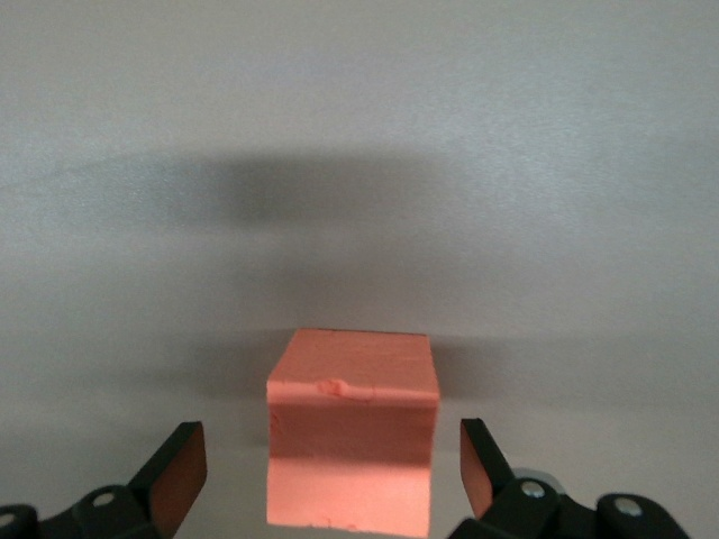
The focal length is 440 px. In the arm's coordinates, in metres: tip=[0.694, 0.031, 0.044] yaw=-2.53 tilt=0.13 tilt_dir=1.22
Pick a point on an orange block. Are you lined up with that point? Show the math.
Orange block: at (353, 395)
Where the gripper would land: (333, 429)
Gap right in the picture ≈ 0.007 m
Gap up in the picture ≈ 0.016 m
Picture right, in the arm's axes = (cos(yaw), sin(yaw)) = (cos(-2.53), sin(-2.53)) = (-0.819, -0.574)
Picture up, in the arm's axes = (-sin(yaw), cos(yaw)) = (0.574, -0.819)
Move = gap right × picture right + gap up × picture up = 0.007 × (-0.819, -0.574) + 0.016 × (0.574, -0.819) = (0.003, -0.017) m
Target = tip + move = (0.694, 0.031) + (0.003, -0.017) = (0.697, 0.014) m
Length of the move = √(0.003² + (-0.017)²) = 0.017 m
Lined up (within 0.02 m)? 0.017 < 0.02, so yes
